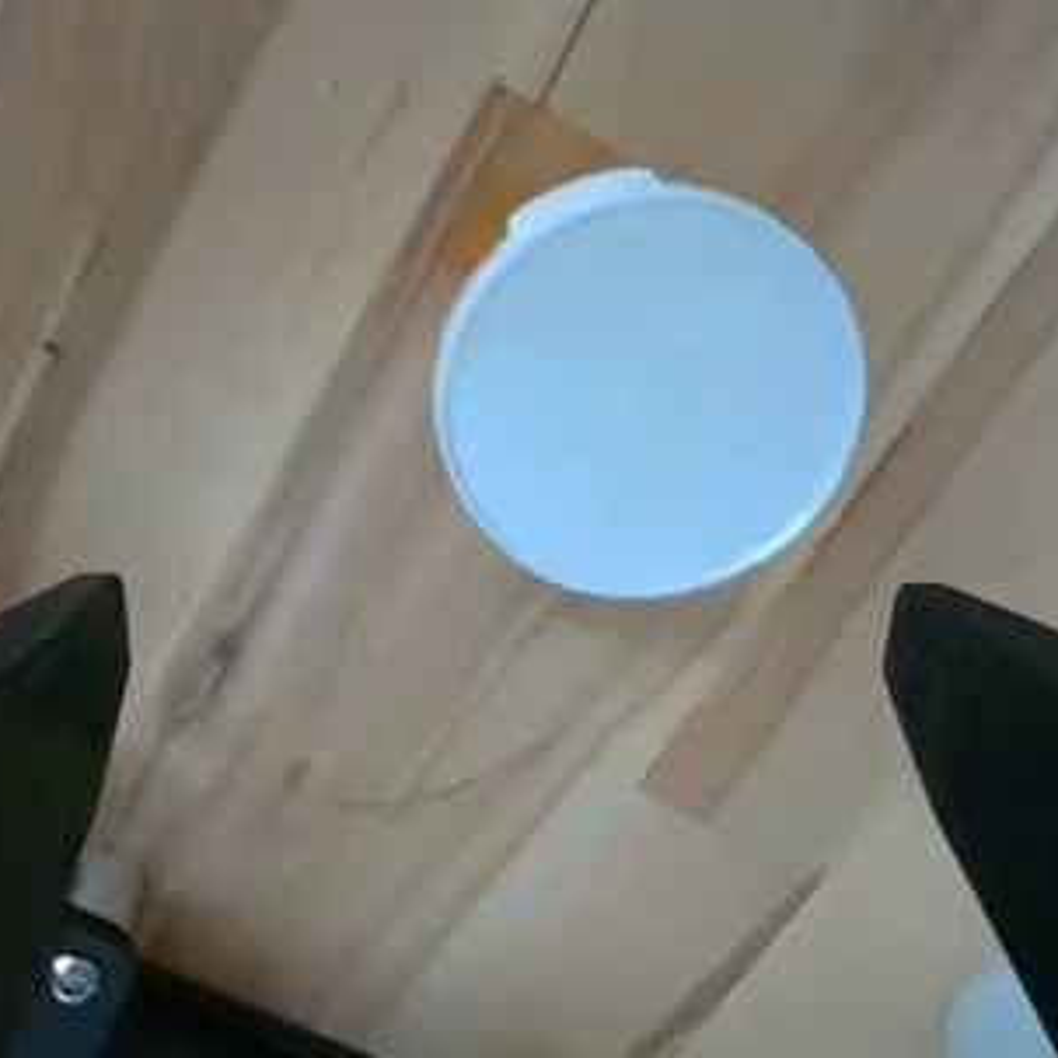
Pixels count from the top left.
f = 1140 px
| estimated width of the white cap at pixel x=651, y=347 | 4cm |
